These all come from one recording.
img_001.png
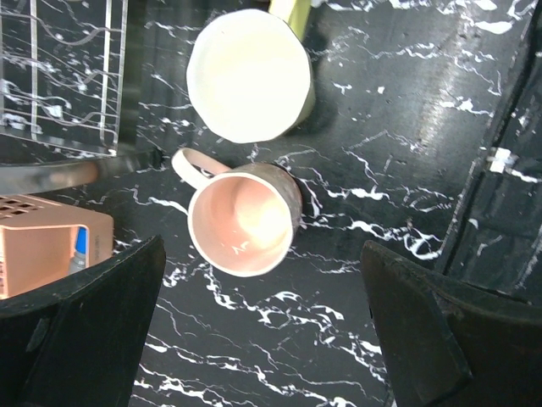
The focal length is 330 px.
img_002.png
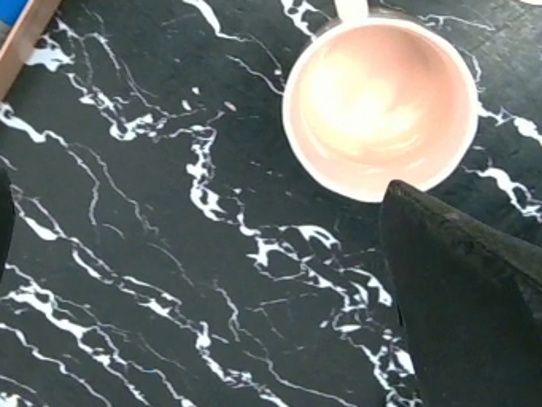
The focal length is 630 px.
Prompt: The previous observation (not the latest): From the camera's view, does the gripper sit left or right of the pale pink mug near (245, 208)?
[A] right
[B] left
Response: [A] right

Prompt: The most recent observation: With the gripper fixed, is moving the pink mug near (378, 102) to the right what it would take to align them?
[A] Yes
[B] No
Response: [B] No

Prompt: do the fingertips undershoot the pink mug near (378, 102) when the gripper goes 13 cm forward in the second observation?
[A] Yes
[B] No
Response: [A] Yes

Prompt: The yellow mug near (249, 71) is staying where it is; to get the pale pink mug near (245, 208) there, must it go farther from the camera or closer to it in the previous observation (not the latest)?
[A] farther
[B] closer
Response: [B] closer

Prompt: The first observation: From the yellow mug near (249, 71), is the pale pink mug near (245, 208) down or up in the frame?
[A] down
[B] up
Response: [A] down

